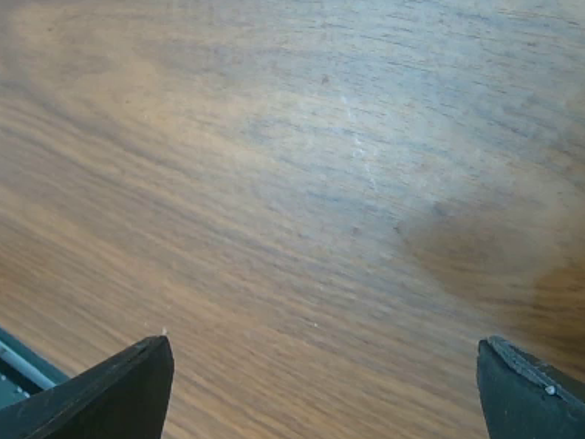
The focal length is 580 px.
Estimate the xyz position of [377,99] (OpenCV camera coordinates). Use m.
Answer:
(0.026, -0.036, 0.181)

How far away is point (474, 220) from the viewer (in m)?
0.17

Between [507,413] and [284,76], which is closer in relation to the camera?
[507,413]

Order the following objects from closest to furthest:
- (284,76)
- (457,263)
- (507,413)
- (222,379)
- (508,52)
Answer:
(507,413), (508,52), (457,263), (284,76), (222,379)

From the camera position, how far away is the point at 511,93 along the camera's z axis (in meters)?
0.16

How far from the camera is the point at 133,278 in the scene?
279 mm

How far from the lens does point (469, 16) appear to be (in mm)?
159

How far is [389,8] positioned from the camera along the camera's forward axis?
172mm

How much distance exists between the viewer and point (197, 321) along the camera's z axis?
0.26 m

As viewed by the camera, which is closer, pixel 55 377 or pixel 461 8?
pixel 461 8

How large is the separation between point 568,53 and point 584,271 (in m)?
0.06

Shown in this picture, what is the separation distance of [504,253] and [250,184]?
97 millimetres

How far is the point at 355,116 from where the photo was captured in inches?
7.36

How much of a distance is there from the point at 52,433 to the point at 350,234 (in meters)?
0.13

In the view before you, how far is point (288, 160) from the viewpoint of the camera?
0.678 ft

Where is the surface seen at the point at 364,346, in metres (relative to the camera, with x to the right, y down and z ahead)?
(0.026, 0.046, 0.206)

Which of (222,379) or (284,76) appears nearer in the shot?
(284,76)

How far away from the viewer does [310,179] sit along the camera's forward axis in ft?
0.67

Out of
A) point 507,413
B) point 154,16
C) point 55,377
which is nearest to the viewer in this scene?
point 507,413

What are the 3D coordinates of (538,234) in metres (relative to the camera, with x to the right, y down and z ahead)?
(0.069, 0.004, 0.160)

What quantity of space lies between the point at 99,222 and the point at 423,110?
174mm

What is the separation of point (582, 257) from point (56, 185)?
24.4 centimetres

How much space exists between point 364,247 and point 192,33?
10.0 cm
